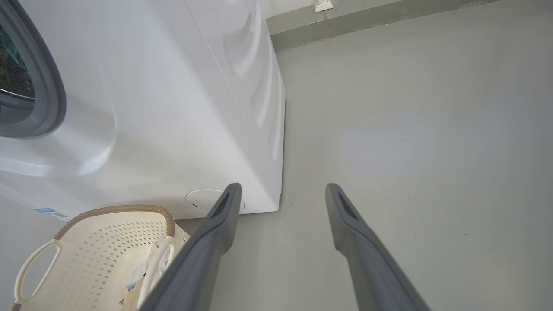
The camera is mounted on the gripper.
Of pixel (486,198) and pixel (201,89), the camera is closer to pixel (201,89).
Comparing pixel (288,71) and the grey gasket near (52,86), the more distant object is pixel (288,71).
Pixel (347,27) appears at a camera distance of 786 mm.
